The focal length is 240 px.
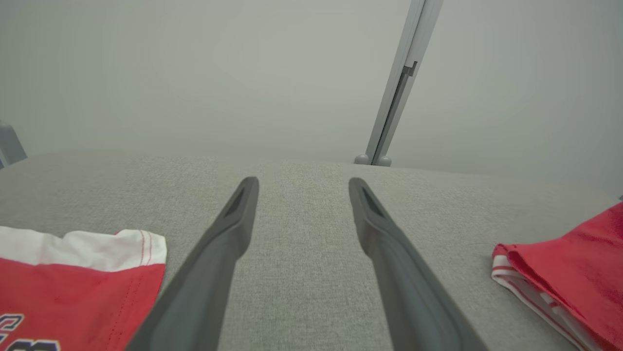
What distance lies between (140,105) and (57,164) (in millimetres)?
324

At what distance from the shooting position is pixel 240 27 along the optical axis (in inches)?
19.56

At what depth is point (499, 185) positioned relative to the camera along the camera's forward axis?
1.274 feet

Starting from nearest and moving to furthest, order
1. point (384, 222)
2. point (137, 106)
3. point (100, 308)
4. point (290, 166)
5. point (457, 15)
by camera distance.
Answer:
point (384, 222) → point (100, 308) → point (290, 166) → point (457, 15) → point (137, 106)

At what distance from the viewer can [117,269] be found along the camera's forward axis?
166 mm

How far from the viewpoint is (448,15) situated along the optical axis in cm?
51.2

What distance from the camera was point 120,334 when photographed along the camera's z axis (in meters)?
0.136

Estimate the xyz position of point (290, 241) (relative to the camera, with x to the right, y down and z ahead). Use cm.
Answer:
(-1.8, 6.6, 21.9)

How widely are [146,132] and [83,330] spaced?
1.920 feet

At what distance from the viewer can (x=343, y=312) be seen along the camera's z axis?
0.555ft

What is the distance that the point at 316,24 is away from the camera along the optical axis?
505 mm

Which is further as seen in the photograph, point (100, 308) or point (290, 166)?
point (290, 166)

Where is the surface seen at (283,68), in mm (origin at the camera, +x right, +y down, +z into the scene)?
(-63, -234, 546)

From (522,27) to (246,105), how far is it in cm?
67.9

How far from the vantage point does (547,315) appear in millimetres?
181

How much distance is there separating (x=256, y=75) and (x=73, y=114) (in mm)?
467

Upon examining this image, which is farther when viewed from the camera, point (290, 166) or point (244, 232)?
point (290, 166)

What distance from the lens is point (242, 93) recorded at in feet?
1.872

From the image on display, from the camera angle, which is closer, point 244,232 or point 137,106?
point 244,232

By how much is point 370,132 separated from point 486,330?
1.734ft

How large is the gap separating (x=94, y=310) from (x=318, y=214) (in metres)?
0.187

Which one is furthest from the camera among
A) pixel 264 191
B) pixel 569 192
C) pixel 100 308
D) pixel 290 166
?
pixel 569 192

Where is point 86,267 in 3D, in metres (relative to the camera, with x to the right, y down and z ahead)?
(-0.154, 0.067, 0.157)
